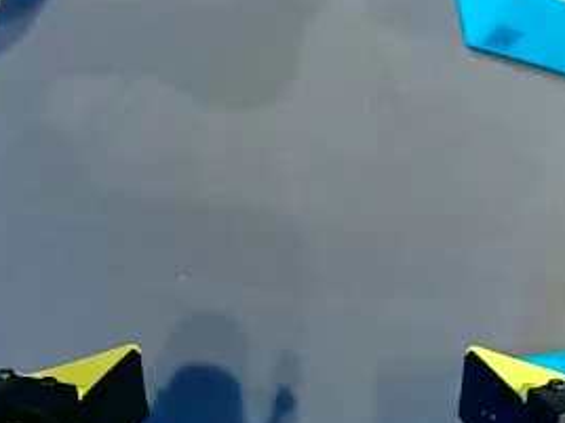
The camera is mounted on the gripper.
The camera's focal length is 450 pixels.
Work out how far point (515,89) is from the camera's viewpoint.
53.4 centimeters
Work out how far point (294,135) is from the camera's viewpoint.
46.4 centimeters
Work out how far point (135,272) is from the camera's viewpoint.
40.3 centimeters
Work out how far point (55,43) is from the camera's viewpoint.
45.7 centimeters
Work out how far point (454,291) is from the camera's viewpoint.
44.2 centimeters
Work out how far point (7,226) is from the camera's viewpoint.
39.3 centimeters
